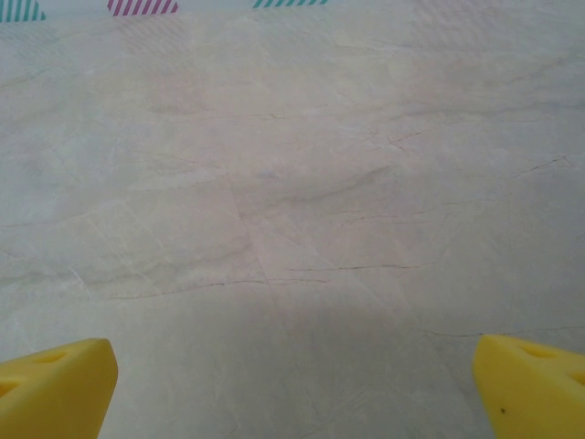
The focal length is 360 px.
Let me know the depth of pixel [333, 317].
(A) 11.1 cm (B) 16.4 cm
(B) 16.4 cm
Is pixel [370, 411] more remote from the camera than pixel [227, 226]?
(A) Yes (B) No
(B) No
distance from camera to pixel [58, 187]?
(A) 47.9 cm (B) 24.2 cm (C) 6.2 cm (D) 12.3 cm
(B) 24.2 cm
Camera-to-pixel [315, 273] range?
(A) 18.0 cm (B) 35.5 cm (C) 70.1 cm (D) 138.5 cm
(A) 18.0 cm
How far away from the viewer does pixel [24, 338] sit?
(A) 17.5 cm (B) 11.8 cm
(A) 17.5 cm
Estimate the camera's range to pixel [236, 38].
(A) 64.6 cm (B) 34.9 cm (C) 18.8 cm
(B) 34.9 cm
